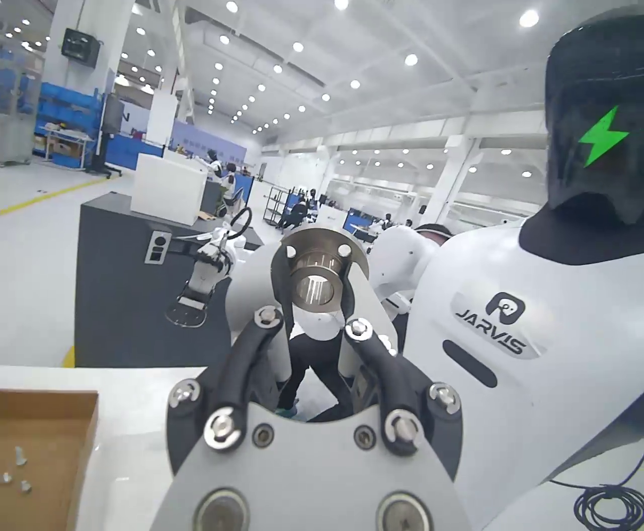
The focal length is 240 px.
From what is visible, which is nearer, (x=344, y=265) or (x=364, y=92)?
(x=344, y=265)

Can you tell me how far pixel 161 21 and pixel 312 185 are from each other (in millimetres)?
4664

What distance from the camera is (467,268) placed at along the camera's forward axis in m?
0.300

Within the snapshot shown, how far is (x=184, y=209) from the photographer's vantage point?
1049mm

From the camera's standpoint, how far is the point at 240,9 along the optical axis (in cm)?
387.5

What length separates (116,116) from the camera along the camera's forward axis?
4656 millimetres

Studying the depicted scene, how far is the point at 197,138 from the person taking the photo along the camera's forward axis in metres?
6.062

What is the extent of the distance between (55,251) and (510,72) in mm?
6033

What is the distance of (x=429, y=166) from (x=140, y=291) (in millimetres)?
6445

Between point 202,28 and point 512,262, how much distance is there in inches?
289.47

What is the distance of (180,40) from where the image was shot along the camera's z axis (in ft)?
16.339

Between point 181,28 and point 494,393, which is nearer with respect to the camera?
point 494,393

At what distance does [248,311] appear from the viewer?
9.6cm

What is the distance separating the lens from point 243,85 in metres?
6.190

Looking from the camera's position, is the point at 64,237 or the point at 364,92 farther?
the point at 364,92

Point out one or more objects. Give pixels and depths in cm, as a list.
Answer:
- metal flange [317,251]: 13.1 cm

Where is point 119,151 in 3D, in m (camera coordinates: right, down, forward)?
(-4.308, -2.621, 5.075)

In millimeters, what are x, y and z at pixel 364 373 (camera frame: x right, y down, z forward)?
(18, 36, 83)
